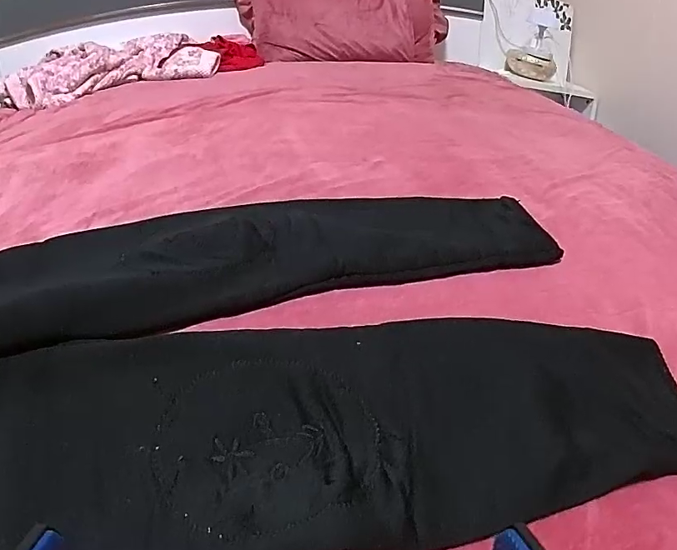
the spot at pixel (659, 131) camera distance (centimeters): 173
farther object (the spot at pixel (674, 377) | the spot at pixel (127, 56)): spot at pixel (127, 56)
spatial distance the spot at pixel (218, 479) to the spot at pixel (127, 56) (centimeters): 154
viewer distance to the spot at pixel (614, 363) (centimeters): 37
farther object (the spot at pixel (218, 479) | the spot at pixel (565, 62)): spot at pixel (565, 62)
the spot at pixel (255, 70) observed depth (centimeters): 148
